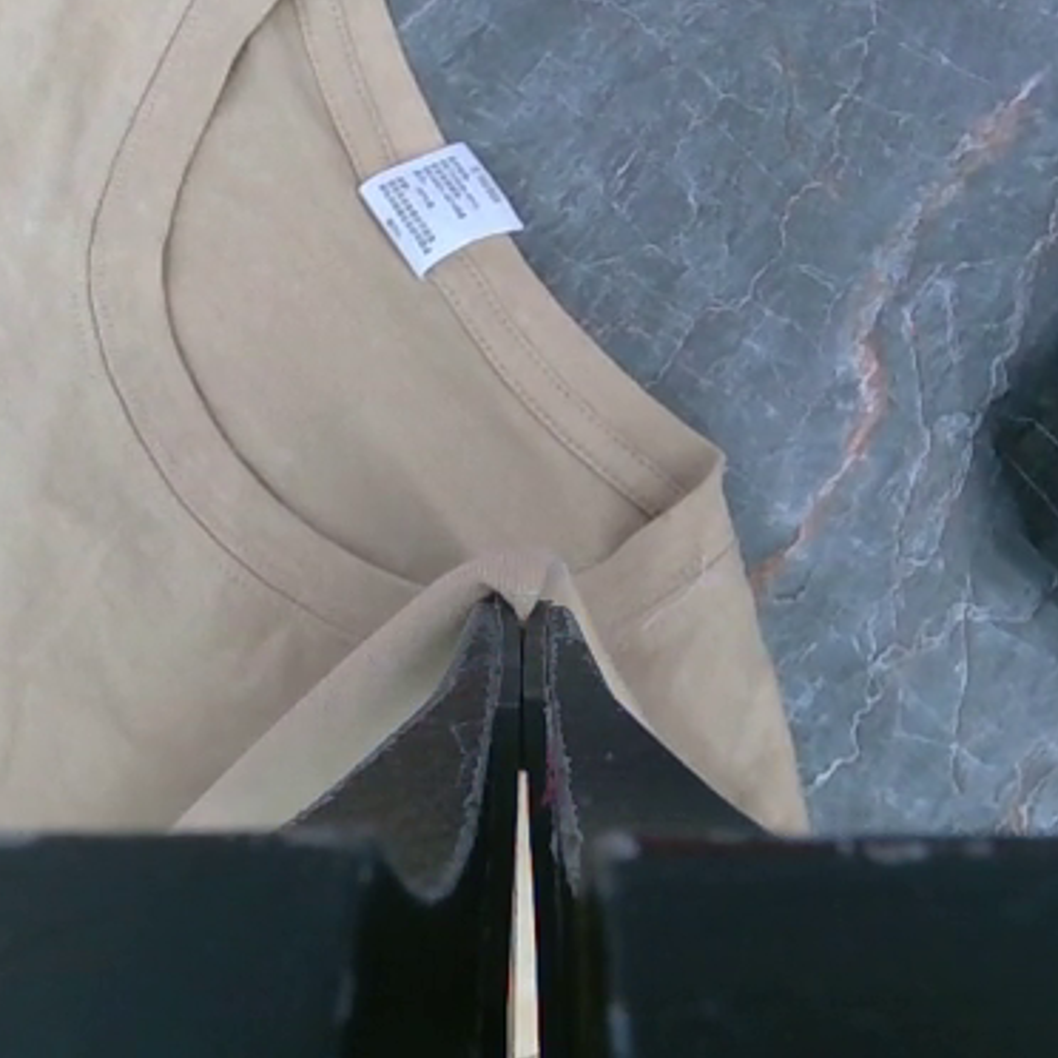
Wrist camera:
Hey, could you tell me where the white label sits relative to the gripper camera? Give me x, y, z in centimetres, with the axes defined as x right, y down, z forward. (-2.5, -6.6, 27.2)
